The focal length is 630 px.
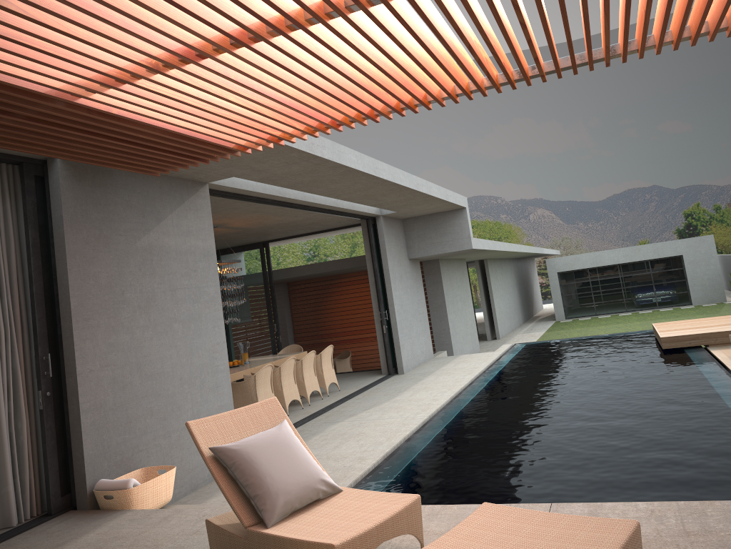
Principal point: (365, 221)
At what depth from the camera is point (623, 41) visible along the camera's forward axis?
4.05 m

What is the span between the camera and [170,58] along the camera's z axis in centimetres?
339

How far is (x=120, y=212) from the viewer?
19.9 feet

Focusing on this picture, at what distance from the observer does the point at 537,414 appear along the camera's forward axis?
25.0ft

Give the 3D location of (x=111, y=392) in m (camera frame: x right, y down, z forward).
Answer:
(-2.24, 1.50, 5.57)

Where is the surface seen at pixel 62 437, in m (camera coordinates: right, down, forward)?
(-2.54, 1.81, 5.28)

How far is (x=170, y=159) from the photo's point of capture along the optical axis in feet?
17.8

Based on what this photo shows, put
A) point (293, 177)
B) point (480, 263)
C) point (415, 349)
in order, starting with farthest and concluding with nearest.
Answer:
1. point (480, 263)
2. point (415, 349)
3. point (293, 177)

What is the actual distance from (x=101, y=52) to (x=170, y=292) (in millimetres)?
3738

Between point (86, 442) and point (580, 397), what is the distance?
19.6ft

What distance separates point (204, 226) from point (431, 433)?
11.8 feet

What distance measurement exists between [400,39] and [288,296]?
1582 cm

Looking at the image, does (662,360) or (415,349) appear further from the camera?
(415,349)

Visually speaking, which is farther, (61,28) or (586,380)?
(586,380)

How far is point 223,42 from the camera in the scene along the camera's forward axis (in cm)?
328

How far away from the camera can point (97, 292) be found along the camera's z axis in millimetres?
5615

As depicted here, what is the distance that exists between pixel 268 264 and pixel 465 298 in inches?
269

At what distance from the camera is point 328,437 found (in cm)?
792

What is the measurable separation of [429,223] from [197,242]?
7.87m

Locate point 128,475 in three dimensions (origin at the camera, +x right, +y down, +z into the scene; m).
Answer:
(-2.09, 2.24, 5.57)

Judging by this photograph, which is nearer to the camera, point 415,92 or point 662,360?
point 415,92

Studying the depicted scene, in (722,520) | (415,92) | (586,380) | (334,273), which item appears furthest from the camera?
(334,273)

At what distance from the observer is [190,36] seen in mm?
3213
